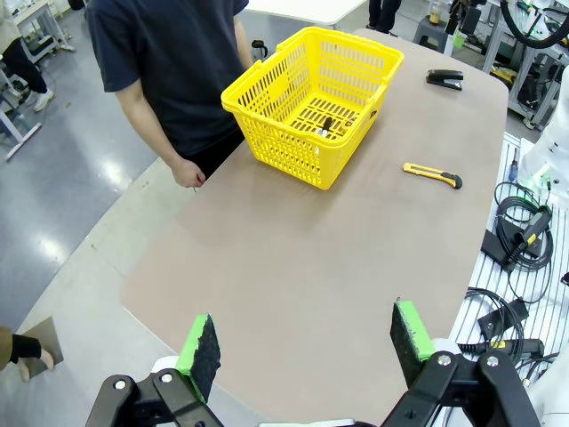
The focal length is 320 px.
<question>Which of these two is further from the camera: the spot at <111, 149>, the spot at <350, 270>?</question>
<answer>spot at <111, 149></answer>
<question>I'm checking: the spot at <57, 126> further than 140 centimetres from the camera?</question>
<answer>Yes.</answer>
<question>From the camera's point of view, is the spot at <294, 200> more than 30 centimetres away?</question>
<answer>Yes.</answer>
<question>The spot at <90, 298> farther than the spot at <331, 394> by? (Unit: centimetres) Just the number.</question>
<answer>101.4</answer>
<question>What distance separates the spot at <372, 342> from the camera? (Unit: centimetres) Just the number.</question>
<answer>51.3</answer>
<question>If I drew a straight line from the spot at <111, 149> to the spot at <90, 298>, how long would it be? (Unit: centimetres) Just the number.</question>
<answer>111.8</answer>
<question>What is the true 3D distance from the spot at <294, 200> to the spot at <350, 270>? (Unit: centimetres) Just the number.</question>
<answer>18.8</answer>
